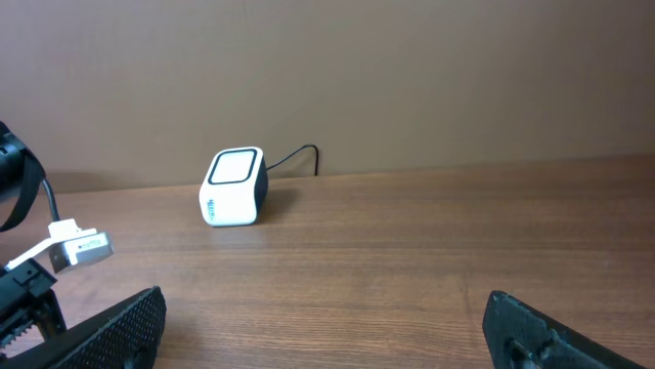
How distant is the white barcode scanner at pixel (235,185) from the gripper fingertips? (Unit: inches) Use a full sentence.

The white barcode scanner at pixel (235,185) is located 17.0 inches from the end effector's fingertips.

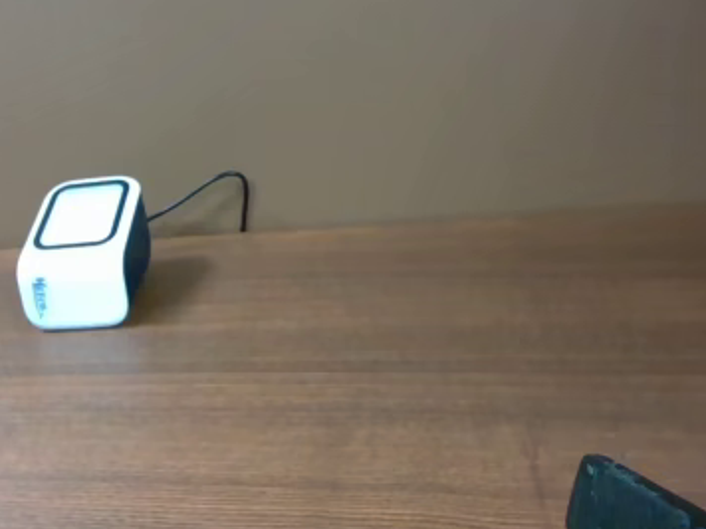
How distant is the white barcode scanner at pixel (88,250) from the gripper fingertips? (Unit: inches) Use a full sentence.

The white barcode scanner at pixel (88,250) is located 17.0 inches from the end effector's fingertips.

